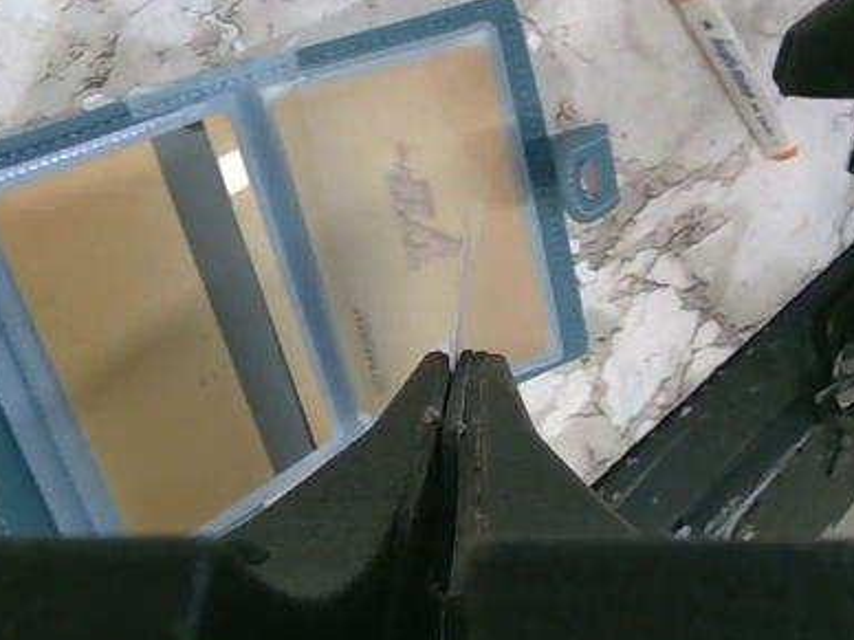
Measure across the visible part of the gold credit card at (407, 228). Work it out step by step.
Real size: about 5.5 cm
Endpoints: (317, 255), (522, 194)
Size in pixels = sqrt((522 - 317)^2 + (255 - 194)^2) = 214 px
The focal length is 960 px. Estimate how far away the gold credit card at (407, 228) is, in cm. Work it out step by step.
Depth = focal length * real size / size in pixels = 960 * 5.5 / 214 = 24.7 cm
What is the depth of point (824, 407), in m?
0.444
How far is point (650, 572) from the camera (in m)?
0.033
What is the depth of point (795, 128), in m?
0.405
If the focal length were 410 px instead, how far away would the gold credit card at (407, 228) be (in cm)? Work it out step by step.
Depth = focal length * real size / size in pixels = 410 * 5.5 / 214 = 10.5 cm
